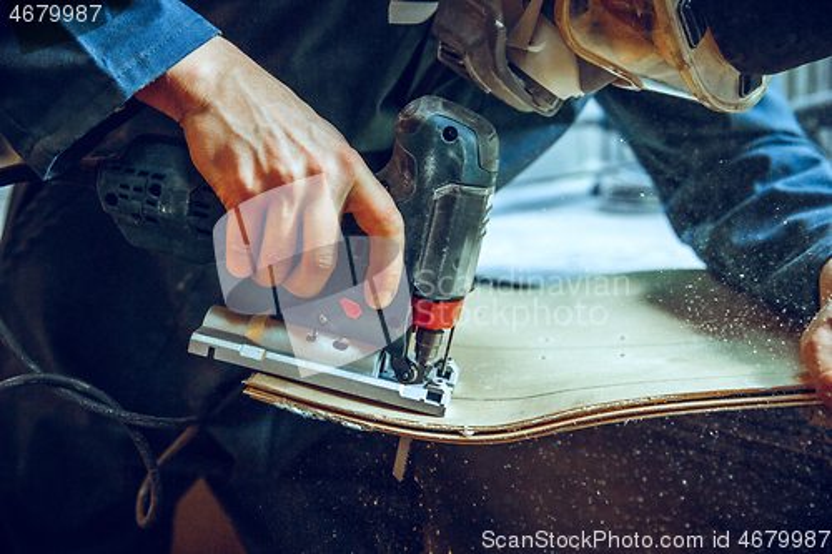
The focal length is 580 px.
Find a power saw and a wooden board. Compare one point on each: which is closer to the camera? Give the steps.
Power saw: pixel (341, 310), depth ≈ 37.4 cm
Wooden board: pixel (591, 360), depth ≈ 41.1 cm
Depths: 37.4 < 41.1
Closer: power saw
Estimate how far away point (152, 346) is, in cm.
43.5
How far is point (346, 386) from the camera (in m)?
0.373
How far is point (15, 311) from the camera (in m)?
0.422
